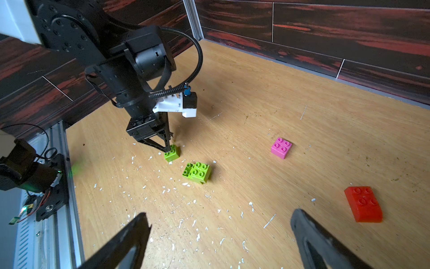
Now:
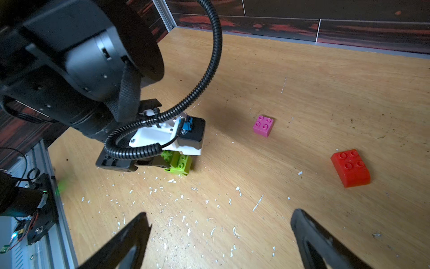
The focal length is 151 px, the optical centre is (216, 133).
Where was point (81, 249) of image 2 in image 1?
[88, 234]
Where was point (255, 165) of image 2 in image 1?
[270, 184]
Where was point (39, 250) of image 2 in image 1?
[46, 228]
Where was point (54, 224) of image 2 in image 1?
[64, 205]
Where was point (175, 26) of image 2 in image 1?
[202, 38]
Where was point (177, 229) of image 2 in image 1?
[187, 233]
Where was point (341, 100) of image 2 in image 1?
[358, 137]
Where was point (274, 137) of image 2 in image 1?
[290, 161]
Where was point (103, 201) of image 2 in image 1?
[115, 192]
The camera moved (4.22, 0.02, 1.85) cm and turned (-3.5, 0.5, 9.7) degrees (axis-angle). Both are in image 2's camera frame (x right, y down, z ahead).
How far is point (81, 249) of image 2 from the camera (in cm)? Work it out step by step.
Same point in image 1: (88, 234)
Lens distortion: small, but non-square pixels can throw off triangulation
Depth by eye ≈ 32.1 cm
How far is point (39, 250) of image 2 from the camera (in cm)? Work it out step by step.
Same point in image 1: (46, 228)
Lens distortion: small, but non-square pixels can throw off triangulation
Depth by eye ≈ 35.0 cm
